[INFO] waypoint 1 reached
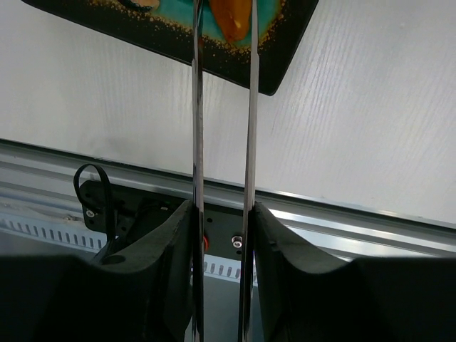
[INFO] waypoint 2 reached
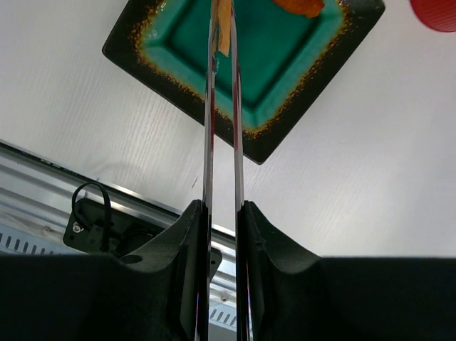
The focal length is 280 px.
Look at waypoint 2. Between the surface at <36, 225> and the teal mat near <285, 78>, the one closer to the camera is the teal mat near <285, 78>.
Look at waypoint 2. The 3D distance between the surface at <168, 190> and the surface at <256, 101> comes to 15.0 centimeters.
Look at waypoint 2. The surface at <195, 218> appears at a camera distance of 11.4 centimeters.
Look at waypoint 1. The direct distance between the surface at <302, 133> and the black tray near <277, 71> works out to 6.7 centimeters.
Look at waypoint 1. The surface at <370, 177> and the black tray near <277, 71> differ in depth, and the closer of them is the black tray near <277, 71>.
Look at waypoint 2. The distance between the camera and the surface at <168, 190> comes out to 34.5 centimeters.
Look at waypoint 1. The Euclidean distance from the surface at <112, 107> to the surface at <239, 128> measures 12.3 centimeters.
